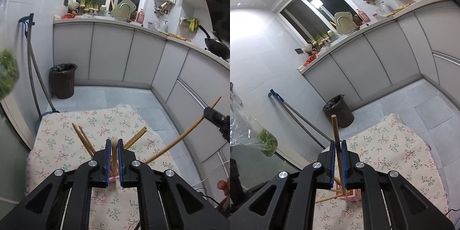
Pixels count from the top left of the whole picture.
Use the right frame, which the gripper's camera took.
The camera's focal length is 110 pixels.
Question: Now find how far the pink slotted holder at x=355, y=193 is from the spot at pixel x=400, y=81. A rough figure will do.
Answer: about 1.19 m

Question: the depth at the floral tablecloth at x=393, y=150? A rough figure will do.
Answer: about 0.40 m

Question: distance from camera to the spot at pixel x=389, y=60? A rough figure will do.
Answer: about 0.97 m

